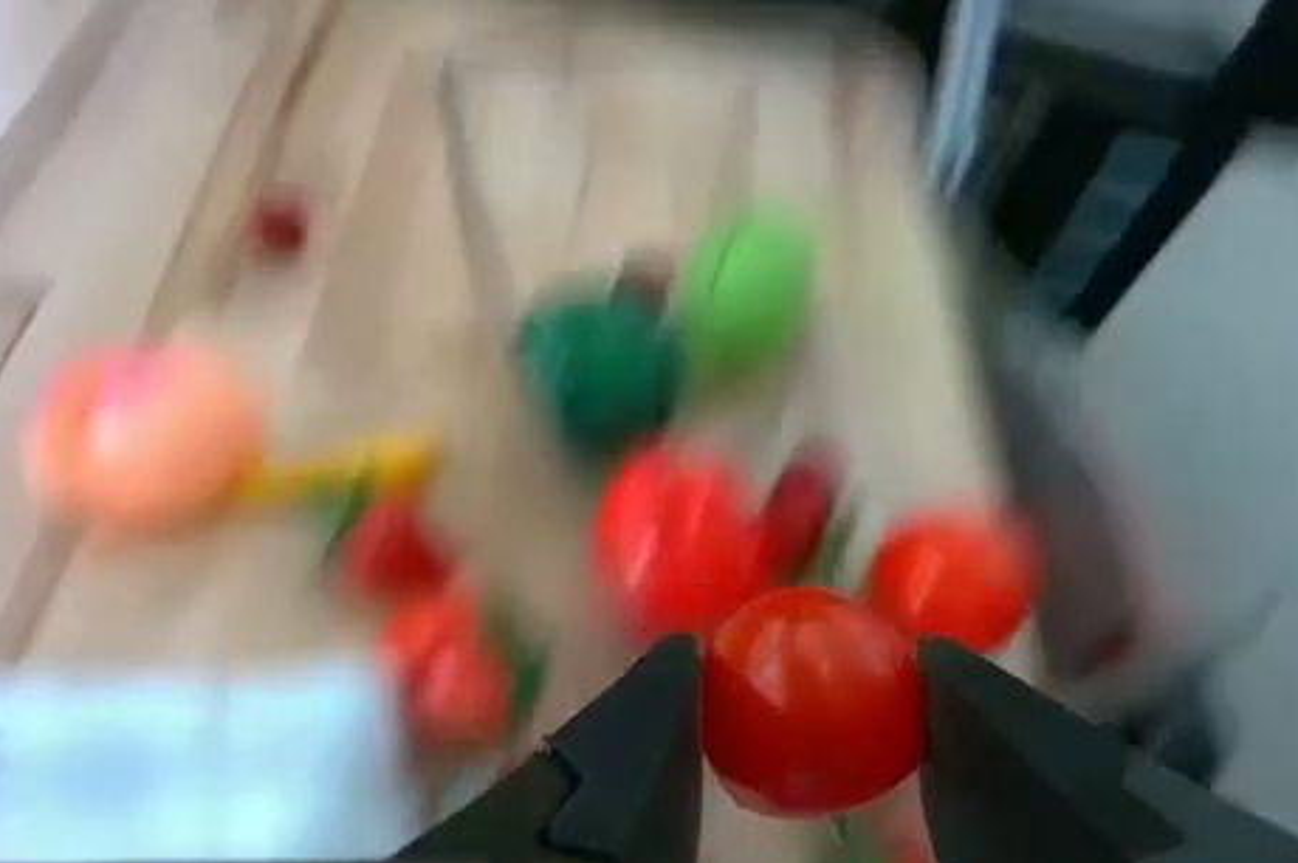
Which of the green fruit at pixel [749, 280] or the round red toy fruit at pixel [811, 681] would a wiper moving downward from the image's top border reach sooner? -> The green fruit
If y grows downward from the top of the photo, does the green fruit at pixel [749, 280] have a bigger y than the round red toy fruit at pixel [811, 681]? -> No
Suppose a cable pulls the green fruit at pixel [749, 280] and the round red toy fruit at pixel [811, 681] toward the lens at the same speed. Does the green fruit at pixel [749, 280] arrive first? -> No
